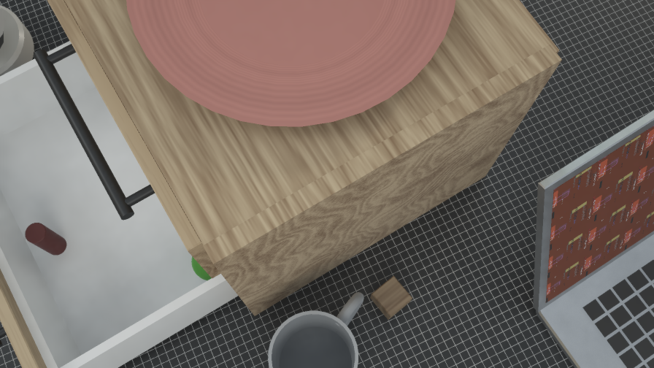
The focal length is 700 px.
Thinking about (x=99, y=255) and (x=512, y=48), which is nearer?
(x=512, y=48)

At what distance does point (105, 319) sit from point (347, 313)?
25.0 cm

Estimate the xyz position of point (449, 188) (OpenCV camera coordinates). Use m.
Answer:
(0.124, 0.005, 0.711)

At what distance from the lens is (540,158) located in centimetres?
77.1

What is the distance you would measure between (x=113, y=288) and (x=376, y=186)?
328mm

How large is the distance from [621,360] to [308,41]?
17.67 inches

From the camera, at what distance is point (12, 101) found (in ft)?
2.369

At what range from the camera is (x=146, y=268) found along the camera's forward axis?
0.718 metres

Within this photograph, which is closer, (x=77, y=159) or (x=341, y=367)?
(x=341, y=367)

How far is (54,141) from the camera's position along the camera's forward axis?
761 millimetres

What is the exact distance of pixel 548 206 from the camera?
567mm

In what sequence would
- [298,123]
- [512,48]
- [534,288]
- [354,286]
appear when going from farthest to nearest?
[354,286], [534,288], [512,48], [298,123]

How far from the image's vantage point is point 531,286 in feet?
2.389

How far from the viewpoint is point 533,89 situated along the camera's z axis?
1.776ft

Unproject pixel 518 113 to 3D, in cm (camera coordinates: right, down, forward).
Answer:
(16.0, -5.9, 58.6)

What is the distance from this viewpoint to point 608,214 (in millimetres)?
637

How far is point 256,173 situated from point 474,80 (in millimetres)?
170
